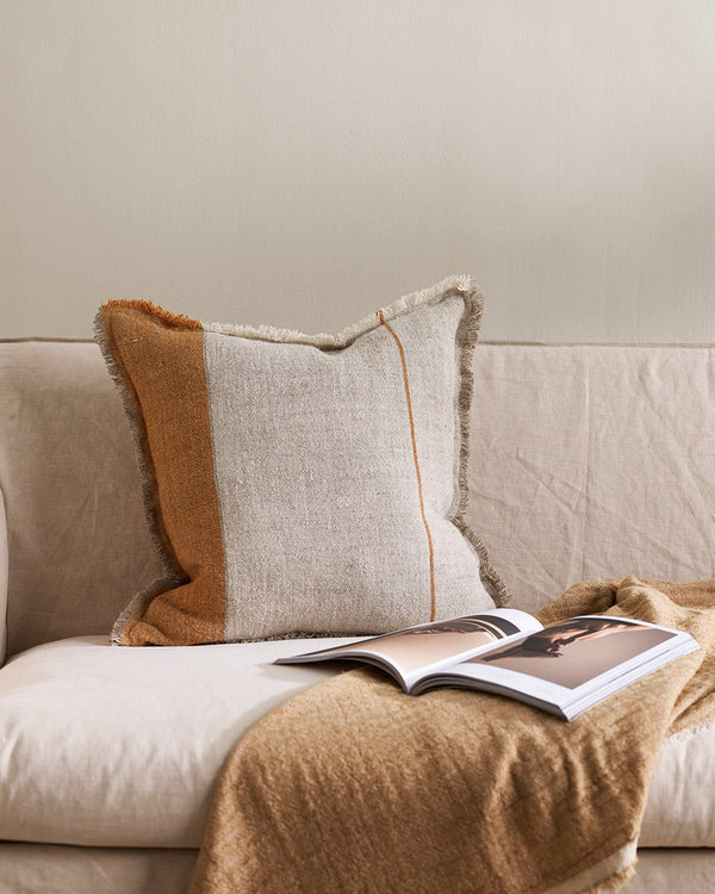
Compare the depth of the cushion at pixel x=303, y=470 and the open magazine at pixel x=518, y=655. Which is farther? the cushion
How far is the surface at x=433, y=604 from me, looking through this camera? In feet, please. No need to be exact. 6 ft
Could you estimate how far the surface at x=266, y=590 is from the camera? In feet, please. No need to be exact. 6 ft
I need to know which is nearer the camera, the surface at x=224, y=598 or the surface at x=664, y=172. the surface at x=224, y=598
